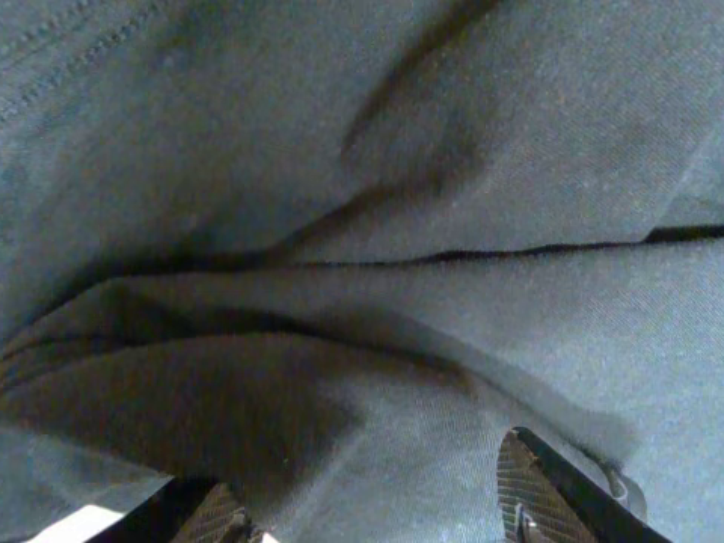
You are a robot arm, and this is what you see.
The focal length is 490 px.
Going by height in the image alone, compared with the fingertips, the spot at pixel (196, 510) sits lower.
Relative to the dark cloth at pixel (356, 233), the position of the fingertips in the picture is lower.
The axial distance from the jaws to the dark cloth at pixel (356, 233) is 0.03 m.
